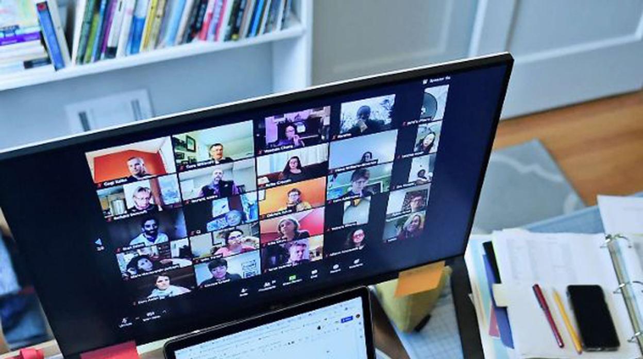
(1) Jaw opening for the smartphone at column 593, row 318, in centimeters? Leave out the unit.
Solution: 5.9
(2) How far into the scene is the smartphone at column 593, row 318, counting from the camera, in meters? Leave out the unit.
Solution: 1.965
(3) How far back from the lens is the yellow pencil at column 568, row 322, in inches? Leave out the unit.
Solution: 77.1
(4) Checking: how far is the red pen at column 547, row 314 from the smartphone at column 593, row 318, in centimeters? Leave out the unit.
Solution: 7.8
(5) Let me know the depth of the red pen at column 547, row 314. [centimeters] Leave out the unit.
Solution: 196.8
